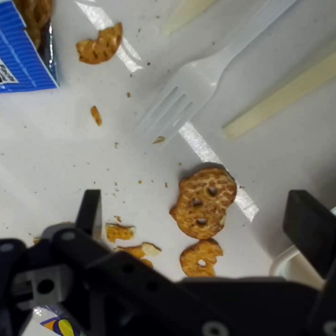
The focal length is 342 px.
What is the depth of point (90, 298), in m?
0.097
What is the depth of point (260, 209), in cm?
24.6
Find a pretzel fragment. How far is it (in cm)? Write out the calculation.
Location: (101, 45)
Opposite edges: (78, 55), (122, 38)
Size in the image = √((122 - 78)² + (55 - 38)²) = 47 px
True size ≈ 2.9 cm
Depth = focal length × true size / size in the image = 342 × 2.9 / 47 = 21.1 cm
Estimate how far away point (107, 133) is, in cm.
23.7
